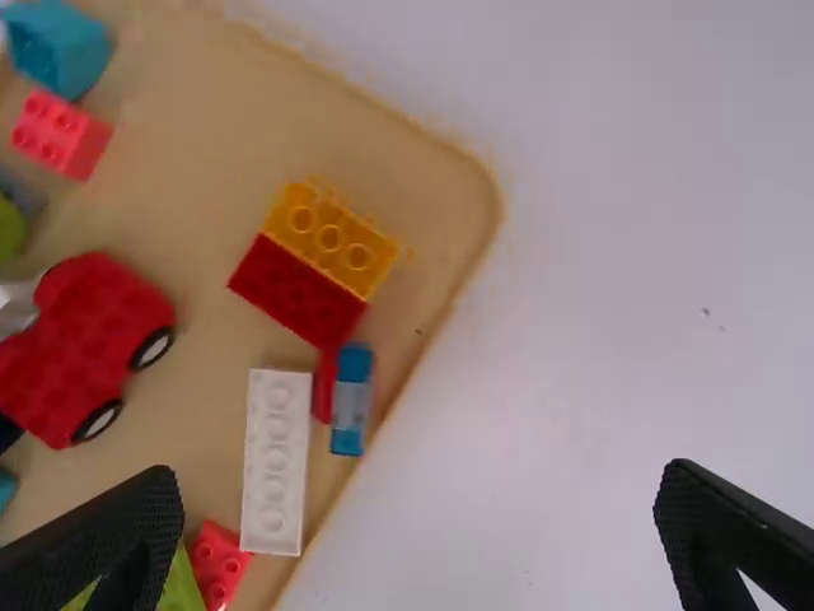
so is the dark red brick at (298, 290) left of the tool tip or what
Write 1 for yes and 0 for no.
1

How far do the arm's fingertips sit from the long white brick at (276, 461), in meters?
around 0.182 meters

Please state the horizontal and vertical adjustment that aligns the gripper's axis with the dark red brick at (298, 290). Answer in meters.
left by 0.059 meters and down by 0.026 meters

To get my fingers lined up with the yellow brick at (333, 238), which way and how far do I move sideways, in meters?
left by 0.042 meters

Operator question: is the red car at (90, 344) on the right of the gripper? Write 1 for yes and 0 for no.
0

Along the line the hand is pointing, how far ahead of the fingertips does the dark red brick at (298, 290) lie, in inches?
around 6.1 inches

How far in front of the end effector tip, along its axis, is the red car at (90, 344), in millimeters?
around 145 millimeters

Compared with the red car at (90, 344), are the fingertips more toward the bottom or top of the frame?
bottom

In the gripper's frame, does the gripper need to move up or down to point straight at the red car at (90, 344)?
down

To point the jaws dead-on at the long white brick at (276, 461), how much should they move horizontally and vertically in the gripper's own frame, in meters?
left by 0.074 meters and down by 0.110 meters

